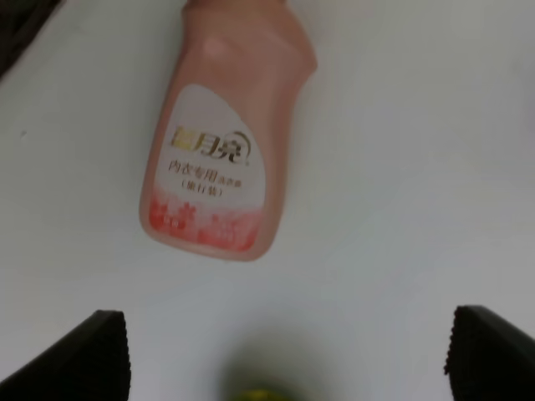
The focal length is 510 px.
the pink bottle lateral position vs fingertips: 2.4 cm left.
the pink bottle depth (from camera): 17.5 cm.
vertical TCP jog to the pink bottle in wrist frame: 1.0 cm up.
